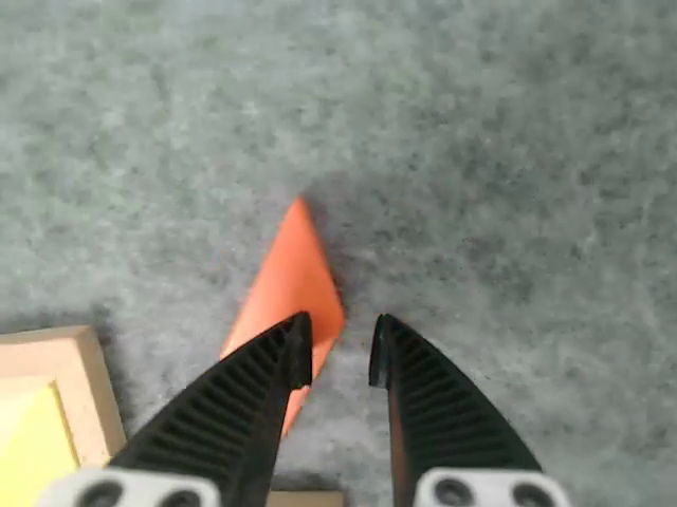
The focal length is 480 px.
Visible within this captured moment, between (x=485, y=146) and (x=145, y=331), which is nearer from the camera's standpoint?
(x=485, y=146)

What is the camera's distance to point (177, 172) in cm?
12.9

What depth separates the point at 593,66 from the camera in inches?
4.48

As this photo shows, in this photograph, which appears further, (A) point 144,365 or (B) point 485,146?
(A) point 144,365

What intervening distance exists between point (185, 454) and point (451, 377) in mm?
54

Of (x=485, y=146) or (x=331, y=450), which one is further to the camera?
(x=331, y=450)

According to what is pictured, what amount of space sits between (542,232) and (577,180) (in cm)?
1.5

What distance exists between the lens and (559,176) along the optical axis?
0.12 metres

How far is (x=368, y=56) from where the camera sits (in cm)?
11.8

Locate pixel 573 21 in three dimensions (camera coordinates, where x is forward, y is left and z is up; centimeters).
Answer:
(11.2, -5.6, 5.3)

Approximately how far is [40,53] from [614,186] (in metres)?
0.15

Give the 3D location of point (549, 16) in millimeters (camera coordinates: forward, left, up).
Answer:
(112, -50, 54)

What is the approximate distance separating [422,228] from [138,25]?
8.9 centimetres

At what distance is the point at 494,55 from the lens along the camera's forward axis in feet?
0.38

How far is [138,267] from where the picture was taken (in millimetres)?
136

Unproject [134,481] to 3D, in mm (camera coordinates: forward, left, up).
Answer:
(73, 30, -35)

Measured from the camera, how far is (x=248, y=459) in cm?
8.1

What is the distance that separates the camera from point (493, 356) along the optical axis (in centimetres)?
13.1

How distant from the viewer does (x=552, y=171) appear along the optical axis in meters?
0.12

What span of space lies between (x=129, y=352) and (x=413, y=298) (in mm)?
84
